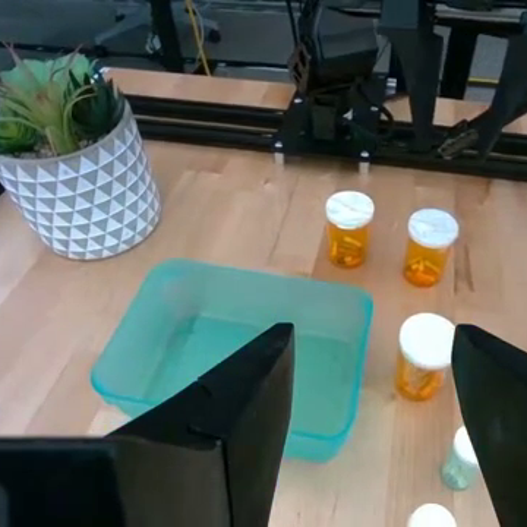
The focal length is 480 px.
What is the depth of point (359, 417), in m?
0.382
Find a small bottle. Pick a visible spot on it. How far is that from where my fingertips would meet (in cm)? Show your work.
Where the fingertips would meet: at (374, 352), depth ≈ 11.0 cm
Small bottle: at (432, 224), depth ≈ 43.5 cm
Forward = object depth - fingertip depth = 43.5 - 11.0 = 32.5 cm
Right of the fingertips ≈ 8.3 cm
Down from the fingertips ≈ -6.0 cm
Total distance = √(forward² + right² + down²) = √(32.5² + 8.3² + (-6.0)²) = 34.1 cm
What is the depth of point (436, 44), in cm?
28.8
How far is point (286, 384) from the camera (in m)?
0.096
